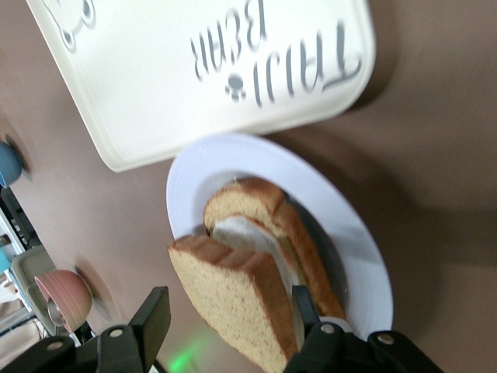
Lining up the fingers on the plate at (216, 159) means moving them 1.5 centimeters to the left and 7.3 centimeters up.
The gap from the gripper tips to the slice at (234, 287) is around 3.0 centimeters.
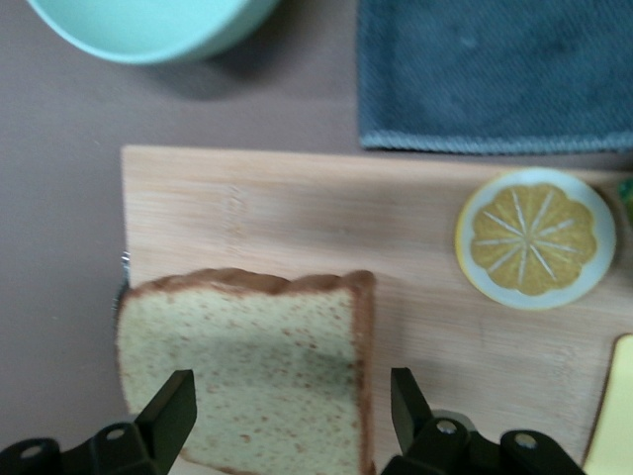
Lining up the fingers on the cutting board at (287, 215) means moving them 0.4 centimeters to the left and 6.8 centimeters up.
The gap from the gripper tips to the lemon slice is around 11.6 centimeters.
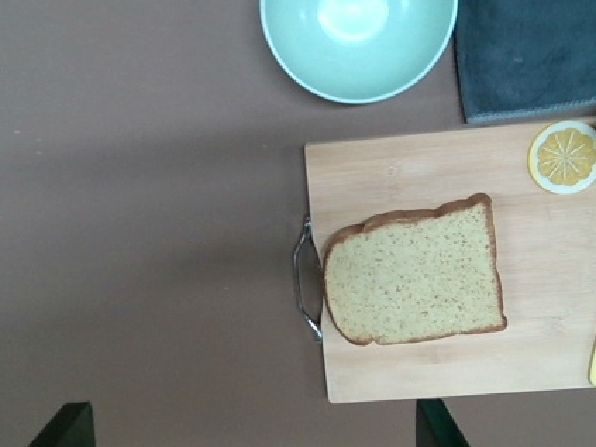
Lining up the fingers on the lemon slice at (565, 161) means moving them 22.9 centimeters to the right and 6.6 centimeters up.
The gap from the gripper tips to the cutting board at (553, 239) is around 36.5 centimeters.
